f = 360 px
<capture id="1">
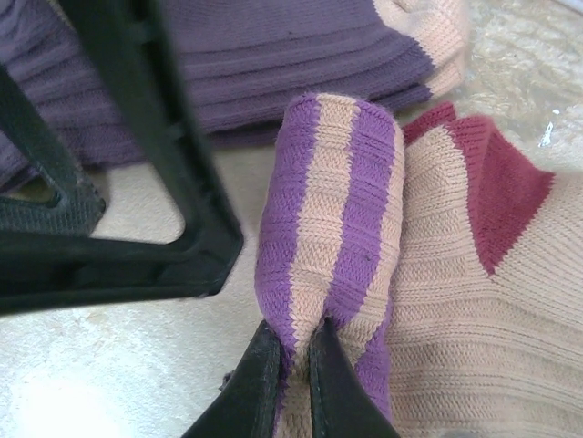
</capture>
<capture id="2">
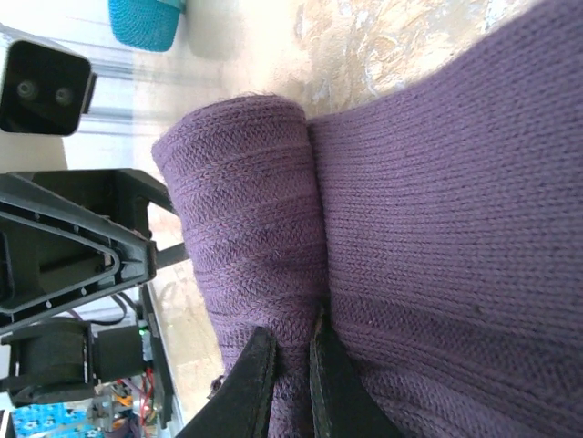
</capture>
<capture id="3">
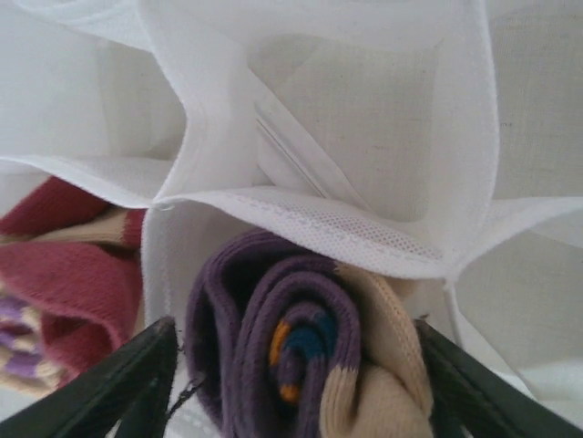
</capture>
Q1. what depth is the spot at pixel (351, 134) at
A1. around 15.9 centimeters

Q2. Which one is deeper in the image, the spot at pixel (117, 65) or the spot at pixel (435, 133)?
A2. the spot at pixel (117, 65)

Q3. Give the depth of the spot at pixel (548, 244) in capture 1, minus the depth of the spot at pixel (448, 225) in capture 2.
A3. 3.7 centimeters

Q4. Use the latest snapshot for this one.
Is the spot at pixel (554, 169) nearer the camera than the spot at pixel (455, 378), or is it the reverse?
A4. the spot at pixel (455, 378)

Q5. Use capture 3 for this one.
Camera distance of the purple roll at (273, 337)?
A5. around 8.4 centimeters

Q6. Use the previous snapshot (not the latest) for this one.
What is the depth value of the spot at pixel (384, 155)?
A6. around 8.2 centimeters

